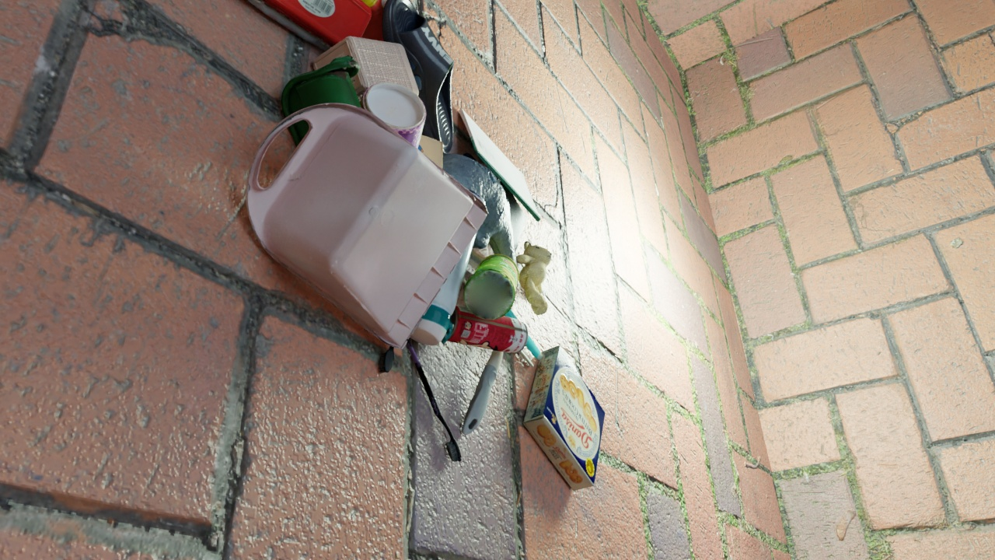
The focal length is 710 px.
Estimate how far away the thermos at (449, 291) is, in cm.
99.8
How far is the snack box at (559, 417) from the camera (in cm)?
125.2
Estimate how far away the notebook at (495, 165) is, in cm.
133.1
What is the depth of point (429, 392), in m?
0.954
